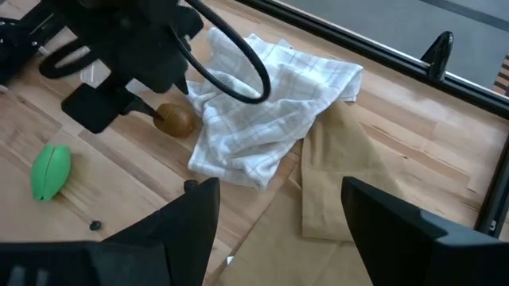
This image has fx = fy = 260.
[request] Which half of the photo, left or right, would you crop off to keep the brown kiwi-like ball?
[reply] Right
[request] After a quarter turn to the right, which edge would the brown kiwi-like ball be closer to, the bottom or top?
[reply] Top
